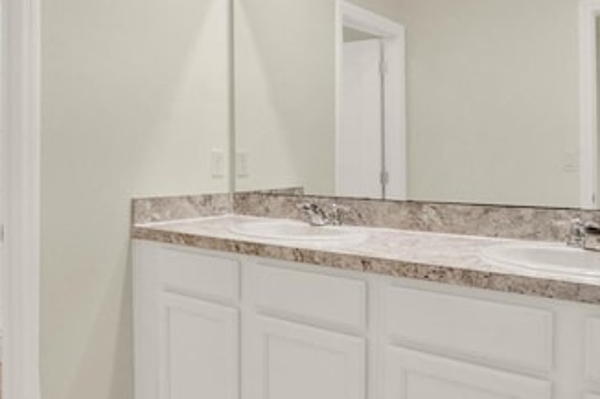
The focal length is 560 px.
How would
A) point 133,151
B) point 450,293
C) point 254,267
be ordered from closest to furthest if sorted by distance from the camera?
1. point 450,293
2. point 254,267
3. point 133,151

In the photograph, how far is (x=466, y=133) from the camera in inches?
76.2

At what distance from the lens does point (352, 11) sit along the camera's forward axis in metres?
2.15

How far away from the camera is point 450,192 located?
196 cm

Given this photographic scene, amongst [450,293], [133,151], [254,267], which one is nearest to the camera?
[450,293]

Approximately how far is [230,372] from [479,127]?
1.14 m

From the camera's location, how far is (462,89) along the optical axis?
195 cm

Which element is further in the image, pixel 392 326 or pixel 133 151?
pixel 133 151

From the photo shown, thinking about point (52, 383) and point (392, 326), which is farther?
point (52, 383)

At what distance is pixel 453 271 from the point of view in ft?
4.40

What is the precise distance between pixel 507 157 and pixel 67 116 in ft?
4.83

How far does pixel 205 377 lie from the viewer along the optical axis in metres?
1.90

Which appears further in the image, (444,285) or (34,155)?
(34,155)

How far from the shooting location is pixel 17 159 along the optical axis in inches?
68.4

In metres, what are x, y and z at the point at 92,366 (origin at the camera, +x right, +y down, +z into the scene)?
(-0.74, 0.59, 2.01)

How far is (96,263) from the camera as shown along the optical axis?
78.3 inches

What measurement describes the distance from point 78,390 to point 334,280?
1.05 m

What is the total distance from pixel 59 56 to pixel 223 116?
79 cm

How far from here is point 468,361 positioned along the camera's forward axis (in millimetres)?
1360

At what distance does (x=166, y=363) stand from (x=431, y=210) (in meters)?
1.08

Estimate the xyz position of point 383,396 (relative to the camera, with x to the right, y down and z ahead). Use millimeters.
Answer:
(210, 500, 1501)

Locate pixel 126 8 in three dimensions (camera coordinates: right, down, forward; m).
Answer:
(-0.65, -0.72, 2.01)

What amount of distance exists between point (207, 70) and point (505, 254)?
55.5 inches
